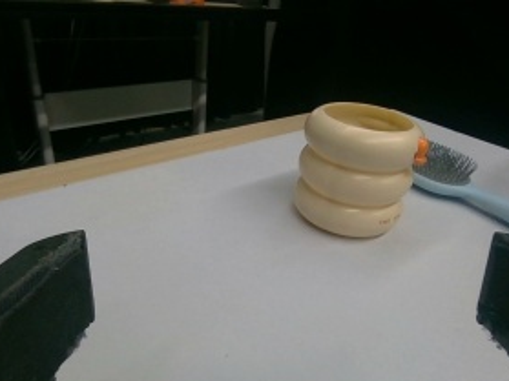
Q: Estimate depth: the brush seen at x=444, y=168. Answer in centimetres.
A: 45.0
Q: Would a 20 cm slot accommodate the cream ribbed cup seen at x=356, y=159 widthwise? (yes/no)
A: yes
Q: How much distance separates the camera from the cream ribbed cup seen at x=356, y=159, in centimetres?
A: 31.4
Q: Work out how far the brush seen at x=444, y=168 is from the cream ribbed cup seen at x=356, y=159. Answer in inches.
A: 7.6
